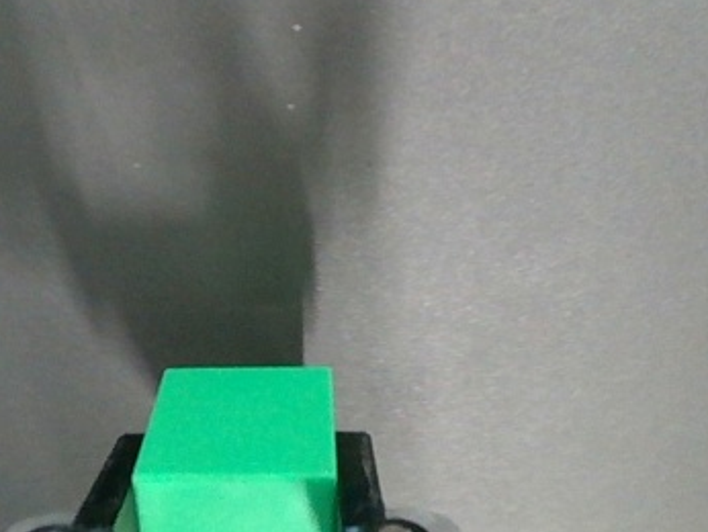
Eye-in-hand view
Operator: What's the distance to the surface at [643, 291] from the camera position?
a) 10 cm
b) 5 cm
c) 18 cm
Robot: c
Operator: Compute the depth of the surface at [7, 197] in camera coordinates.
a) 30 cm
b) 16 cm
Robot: b
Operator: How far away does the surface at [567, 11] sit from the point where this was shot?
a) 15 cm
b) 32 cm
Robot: a
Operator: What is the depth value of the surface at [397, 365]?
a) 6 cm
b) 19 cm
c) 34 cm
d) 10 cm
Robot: b
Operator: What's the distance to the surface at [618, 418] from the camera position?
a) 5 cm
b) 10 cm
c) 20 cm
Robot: c
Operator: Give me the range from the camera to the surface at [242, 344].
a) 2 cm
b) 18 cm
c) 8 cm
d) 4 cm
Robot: b
